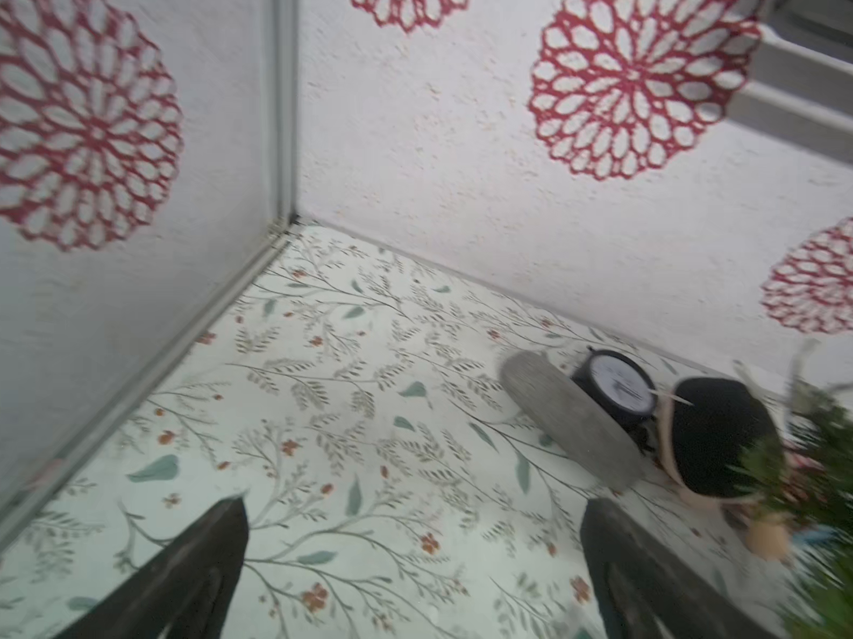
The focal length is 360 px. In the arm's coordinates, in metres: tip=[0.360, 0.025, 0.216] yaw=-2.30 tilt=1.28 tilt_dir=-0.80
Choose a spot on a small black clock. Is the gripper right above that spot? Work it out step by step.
Small black clock: at (619, 385)
Where the gripper would land: (350, 636)
Gap right in the image ≈ 0.269 m
Gap up in the image ≈ 0.206 m
Image right, in the arm's axes = (cos(yaw), sin(yaw)) = (cos(-2.30), sin(-2.30)) = (-0.666, -0.746)
Image up, in the arm's axes = (-sin(yaw), cos(yaw)) = (0.746, -0.666)
Move = gap right × image right + gap up × image up = 0.269 × (-0.666, -0.746) + 0.206 × (0.746, -0.666) = (-0.025, -0.338) m
New position = tip + move = (0.360, 0.025) + (-0.025, -0.338) = (0.335, -0.313) m
Length of the move = √((-0.025)² + (-0.338)²) = 0.339 m
Lined up (within 0.02 m)? 0.339 ≥ 0.02, so no
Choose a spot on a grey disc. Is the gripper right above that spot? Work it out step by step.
Grey disc: at (569, 423)
Where the gripper would land: (350, 636)
Gap right in the image ≈ 0.191 m
Gap up in the image ≈ 0.152 m
Image right, in the arm's axes = (cos(yaw), sin(yaw)) = (cos(-2.30), sin(-2.30)) = (-0.666, -0.746)
Image up, in the arm's axes = (-sin(yaw), cos(yaw)) = (0.746, -0.666)
Move = gap right × image right + gap up × image up = 0.191 × (-0.666, -0.746) + 0.152 × (0.746, -0.666) = (-0.014, -0.244) m
New position = tip + move = (0.360, 0.025) + (-0.014, -0.244) = (0.346, -0.219) m
Length of the move = √((-0.014)² + (-0.244)²) = 0.244 m
Lined up (within 0.02 m)? 0.244 ≥ 0.02, so no
